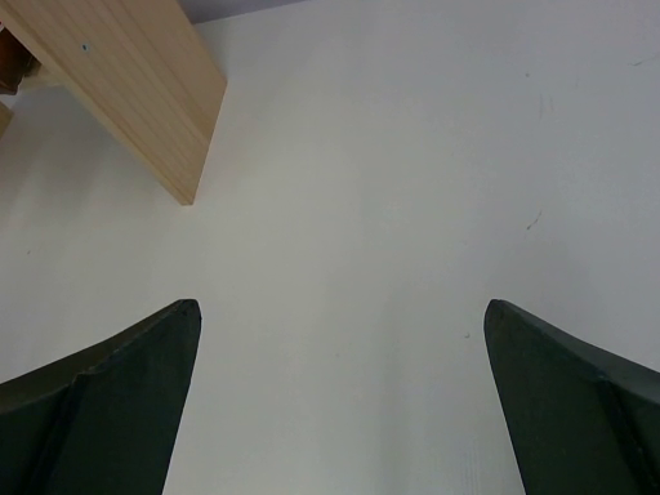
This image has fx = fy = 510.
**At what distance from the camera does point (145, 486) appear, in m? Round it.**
I'd estimate 0.11 m.

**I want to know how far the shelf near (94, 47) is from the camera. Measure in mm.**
The shelf near (94, 47) sits about 465 mm away.

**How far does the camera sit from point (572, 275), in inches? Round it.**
It's 17 in away.

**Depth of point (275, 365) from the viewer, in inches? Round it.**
Around 19 in.

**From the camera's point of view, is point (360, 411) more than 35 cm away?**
Yes.

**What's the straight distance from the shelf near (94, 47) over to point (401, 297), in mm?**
roughly 366 mm

